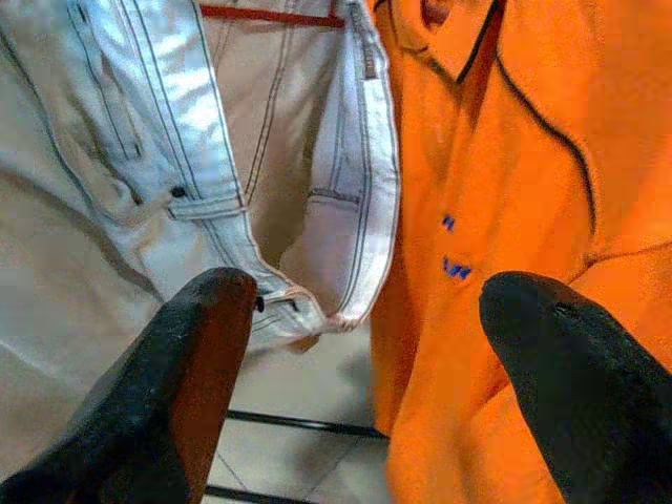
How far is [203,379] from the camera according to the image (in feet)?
0.22

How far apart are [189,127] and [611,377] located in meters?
0.20

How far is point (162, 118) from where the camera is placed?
204 millimetres

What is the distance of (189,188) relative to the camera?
0.752 feet

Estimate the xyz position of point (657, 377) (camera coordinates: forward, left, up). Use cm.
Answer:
(6.1, -4.8, -1.9)

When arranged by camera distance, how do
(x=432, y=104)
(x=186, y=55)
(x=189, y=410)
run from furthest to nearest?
1. (x=432, y=104)
2. (x=186, y=55)
3. (x=189, y=410)

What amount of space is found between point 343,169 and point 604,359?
12.55 inches

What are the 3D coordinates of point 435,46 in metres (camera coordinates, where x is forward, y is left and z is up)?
(0.249, -0.062, 0.117)

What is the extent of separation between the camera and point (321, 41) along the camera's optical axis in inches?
12.79

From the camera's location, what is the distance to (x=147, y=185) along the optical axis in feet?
0.74

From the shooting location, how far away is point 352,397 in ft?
2.71

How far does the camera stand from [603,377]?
0.214 feet

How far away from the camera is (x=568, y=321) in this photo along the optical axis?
7.3 centimetres

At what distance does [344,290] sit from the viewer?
36.1cm

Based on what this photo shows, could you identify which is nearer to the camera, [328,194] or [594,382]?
[594,382]

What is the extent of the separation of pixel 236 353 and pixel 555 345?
0.207 ft

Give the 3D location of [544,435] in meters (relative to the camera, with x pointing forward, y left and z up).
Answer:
(0.080, -0.041, -0.037)

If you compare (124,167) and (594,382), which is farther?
(124,167)

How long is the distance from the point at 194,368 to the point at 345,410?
80.8cm

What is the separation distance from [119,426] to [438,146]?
0.29 meters

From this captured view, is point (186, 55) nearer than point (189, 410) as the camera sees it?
No

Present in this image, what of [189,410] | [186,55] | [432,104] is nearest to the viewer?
[189,410]

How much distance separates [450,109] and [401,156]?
0.07m
